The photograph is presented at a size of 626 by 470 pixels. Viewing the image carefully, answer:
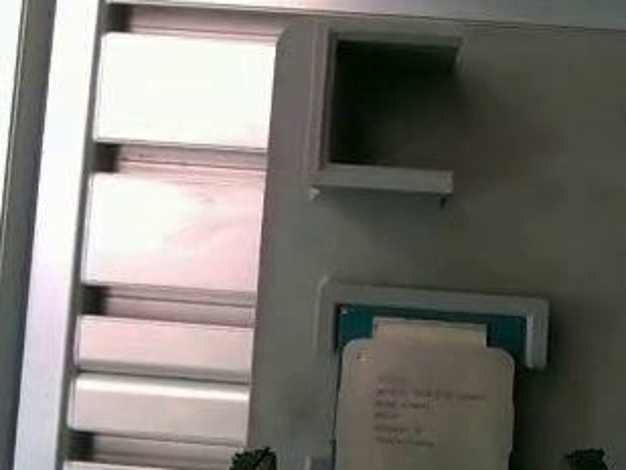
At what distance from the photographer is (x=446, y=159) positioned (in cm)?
21.4

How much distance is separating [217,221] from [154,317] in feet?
0.10

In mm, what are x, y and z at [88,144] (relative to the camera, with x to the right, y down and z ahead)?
(-63, -26, 230)

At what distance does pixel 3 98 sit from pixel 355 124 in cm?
10.1

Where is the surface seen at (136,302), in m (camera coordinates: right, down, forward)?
(-0.049, 0.019, 0.231)

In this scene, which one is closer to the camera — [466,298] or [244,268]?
[466,298]

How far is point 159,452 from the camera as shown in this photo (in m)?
0.23

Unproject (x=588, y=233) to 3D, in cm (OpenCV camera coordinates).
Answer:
(7.3, 0.0, 21.0)

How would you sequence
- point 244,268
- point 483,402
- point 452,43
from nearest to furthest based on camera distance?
point 452,43 < point 483,402 < point 244,268

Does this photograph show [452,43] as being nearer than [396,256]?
Yes

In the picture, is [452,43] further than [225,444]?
No

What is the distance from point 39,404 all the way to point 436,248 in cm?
11.8

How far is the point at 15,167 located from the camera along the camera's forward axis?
0.761 feet

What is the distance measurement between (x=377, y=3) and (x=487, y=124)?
1.83 inches

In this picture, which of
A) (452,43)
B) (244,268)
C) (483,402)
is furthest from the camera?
(244,268)

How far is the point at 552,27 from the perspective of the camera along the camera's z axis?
0.710 ft

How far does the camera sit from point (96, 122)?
0.23 metres

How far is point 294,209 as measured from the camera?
0.713 feet

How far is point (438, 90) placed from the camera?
0.21 m

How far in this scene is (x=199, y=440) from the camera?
0.23 metres

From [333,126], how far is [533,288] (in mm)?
73

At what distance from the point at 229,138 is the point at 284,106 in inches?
0.75

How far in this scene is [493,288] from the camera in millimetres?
213
